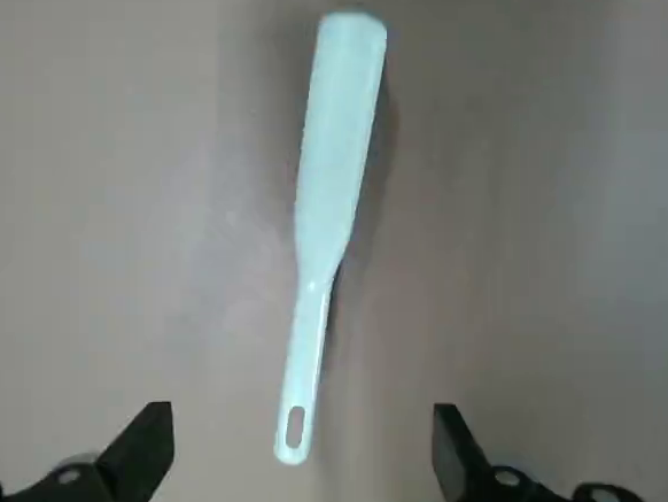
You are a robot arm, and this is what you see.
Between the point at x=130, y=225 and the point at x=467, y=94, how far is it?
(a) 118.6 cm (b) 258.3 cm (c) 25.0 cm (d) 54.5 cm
c
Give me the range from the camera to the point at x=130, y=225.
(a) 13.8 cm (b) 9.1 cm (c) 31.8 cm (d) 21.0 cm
c
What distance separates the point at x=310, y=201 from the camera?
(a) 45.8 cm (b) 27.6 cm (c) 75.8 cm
b
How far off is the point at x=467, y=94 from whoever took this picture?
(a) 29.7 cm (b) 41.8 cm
a
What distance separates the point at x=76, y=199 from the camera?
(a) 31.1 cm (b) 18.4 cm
a
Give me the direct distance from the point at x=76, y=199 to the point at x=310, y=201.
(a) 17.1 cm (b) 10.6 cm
a
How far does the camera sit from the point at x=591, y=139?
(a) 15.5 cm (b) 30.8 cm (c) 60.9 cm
b
